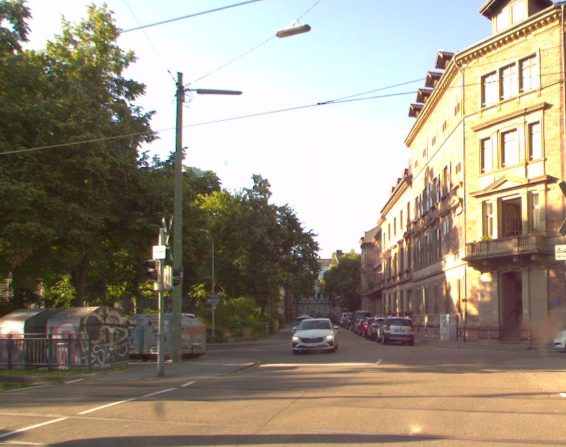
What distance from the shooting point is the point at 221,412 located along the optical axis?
8069mm

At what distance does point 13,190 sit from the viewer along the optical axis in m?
18.5

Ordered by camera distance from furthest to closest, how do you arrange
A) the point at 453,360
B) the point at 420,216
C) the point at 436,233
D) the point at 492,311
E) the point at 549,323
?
the point at 420,216 > the point at 436,233 > the point at 492,311 > the point at 549,323 > the point at 453,360

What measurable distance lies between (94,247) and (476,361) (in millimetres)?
16058

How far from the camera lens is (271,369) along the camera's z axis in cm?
1521

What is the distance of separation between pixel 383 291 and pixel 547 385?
48.9 metres

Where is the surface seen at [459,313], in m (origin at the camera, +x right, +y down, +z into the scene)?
(10.76, 5.26, 28.75)

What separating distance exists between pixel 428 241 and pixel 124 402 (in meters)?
30.1

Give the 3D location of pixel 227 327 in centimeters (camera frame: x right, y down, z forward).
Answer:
(-336, 689, 3502)

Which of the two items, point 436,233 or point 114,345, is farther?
point 436,233

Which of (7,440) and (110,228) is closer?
(7,440)

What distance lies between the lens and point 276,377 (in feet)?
41.8

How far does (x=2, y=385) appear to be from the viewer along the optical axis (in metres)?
14.2

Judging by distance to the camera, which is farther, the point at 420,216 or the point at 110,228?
the point at 420,216

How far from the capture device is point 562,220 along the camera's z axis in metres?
22.4

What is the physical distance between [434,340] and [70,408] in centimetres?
2613

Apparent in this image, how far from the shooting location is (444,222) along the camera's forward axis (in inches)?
1286

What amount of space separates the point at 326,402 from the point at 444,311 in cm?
2521

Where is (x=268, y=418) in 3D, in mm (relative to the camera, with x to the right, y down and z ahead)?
(-196, 2799, 7306)

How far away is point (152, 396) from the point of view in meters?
10.5

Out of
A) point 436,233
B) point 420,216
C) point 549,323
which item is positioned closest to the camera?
point 549,323

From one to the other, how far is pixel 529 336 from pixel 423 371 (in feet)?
44.6

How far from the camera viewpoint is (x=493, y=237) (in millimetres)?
25798
